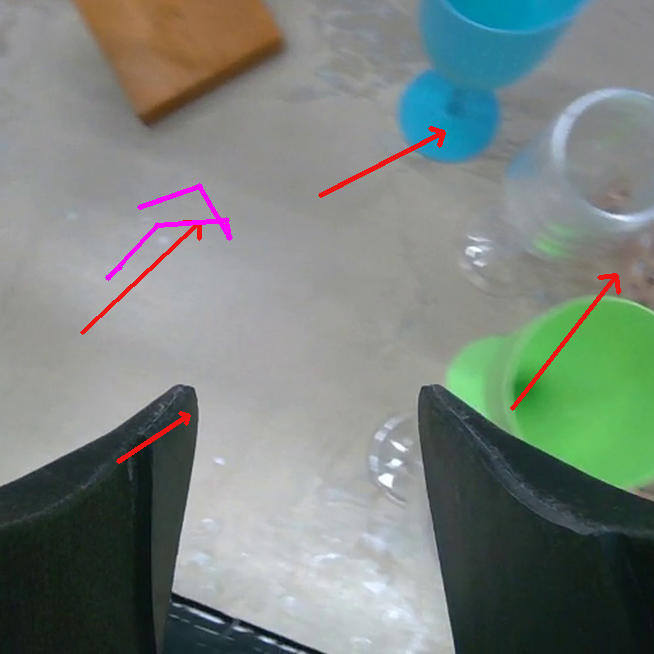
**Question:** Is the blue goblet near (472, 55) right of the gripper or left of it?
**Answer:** right

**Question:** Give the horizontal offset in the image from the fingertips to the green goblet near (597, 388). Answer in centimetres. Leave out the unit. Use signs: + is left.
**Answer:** -15

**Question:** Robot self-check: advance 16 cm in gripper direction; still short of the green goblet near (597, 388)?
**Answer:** no

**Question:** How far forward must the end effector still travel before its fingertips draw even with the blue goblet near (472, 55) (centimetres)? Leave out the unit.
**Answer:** 21

